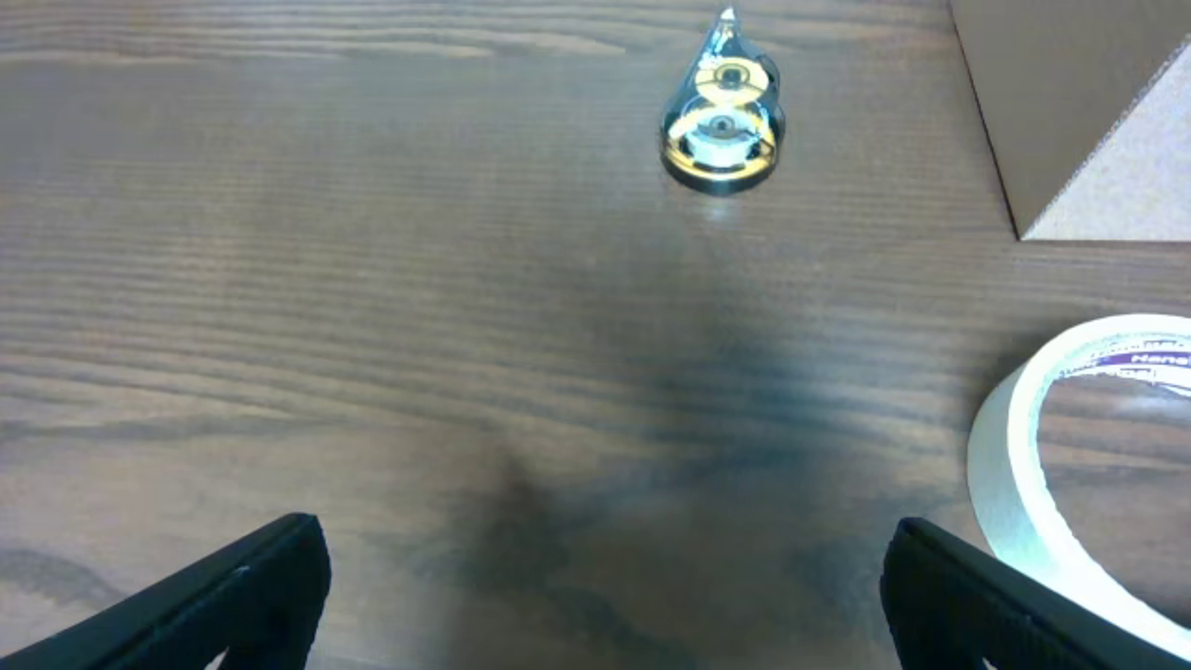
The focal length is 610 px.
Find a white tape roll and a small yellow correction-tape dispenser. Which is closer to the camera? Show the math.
White tape roll: pixel (1136, 345), depth ≈ 16.6 cm
Small yellow correction-tape dispenser: pixel (721, 120), depth ≈ 22.7 cm
Compare the depths: 16.6 < 22.7
Closer to the camera: white tape roll
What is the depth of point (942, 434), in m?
0.177
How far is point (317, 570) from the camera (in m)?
0.097
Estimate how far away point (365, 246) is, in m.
0.231
